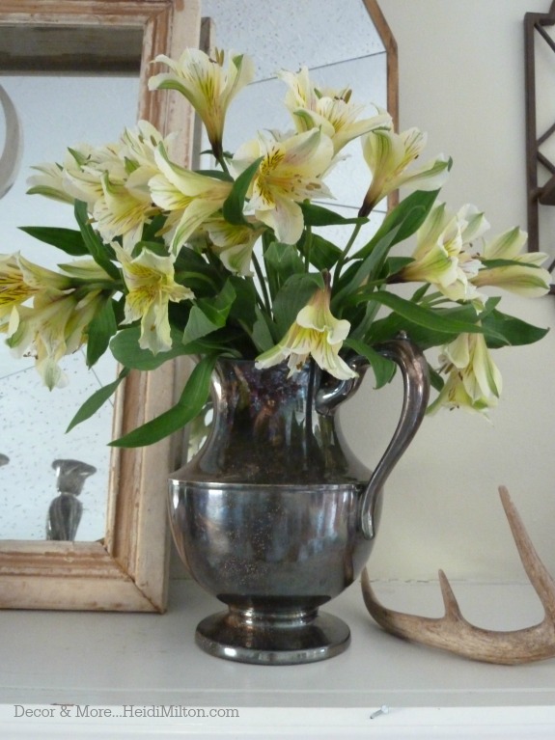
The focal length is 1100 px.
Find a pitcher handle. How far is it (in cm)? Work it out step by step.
Position in the image: (407, 412)
Endpoints: (365, 537), (402, 333)
Span in the image = √((402 − 365)² + (537 − 333)²) = 207 px
True span ≈ 13.4 cm
Distance from the camera = focal length × true span ÷ span in the image = 1100 × 13.4 ÷ 207 = 71.2 cm
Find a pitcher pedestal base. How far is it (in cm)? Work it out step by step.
Position in the image: (272, 639)
Endpoints: (195, 637), (349, 639)
Span in the image = √((349 − 195)² + (639 − 637)²) = 154 px
True span ≈ 10.2 cm
Distance from the camera = focal length × true span ÷ span in the image = 1100 × 10.2 ÷ 154 = 72.9 cm
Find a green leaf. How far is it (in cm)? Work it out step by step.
Position in the image: (425, 315)
Endpoints: (363, 299), (480, 333)
Span in the image = √((480 − 363)² + (333 − 299)²) = 122 px
True span ≈ 7.6 cm
Distance from the camera = focal length × true span ÷ span in the image = 1100 × 7.6 ÷ 122 = 68.5 cm
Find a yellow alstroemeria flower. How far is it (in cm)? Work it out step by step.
Position in the image: (286, 178)
Endpoints: (277, 239), (299, 133)
Span in the image = √((299 − 277)² + (239 − 133)²) = 108 px
True span ≈ 6.5 cm
Distance from the camera = focal length × true span ÷ span in the image = 1100 × 6.5 ÷ 108 = 66.2 cm
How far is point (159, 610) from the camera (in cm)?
85.7
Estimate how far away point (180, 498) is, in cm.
73.9
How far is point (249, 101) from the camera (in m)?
1.006
